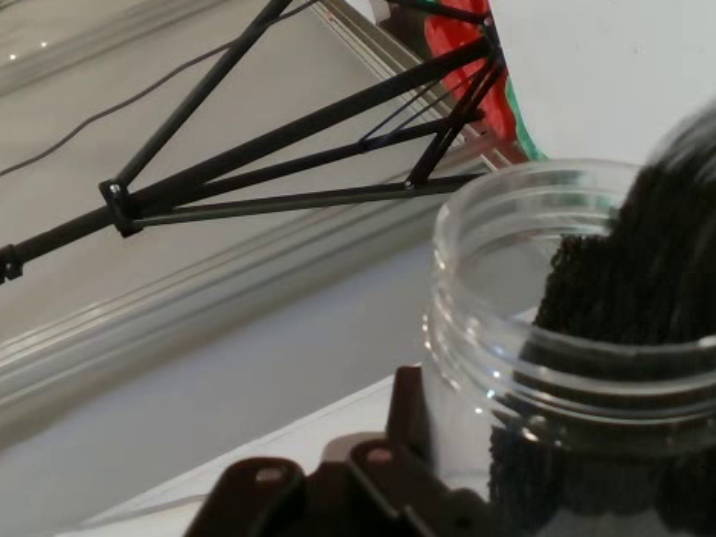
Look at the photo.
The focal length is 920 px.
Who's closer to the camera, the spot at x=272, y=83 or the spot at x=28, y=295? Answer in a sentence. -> The spot at x=28, y=295 is nearer.
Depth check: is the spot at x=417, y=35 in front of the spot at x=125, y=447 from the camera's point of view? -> nope
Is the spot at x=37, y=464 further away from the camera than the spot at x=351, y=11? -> nope
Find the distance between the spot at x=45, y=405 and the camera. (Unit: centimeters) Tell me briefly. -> Estimated at 118 cm.
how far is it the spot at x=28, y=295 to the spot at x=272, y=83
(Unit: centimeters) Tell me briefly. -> About 73 cm apart.
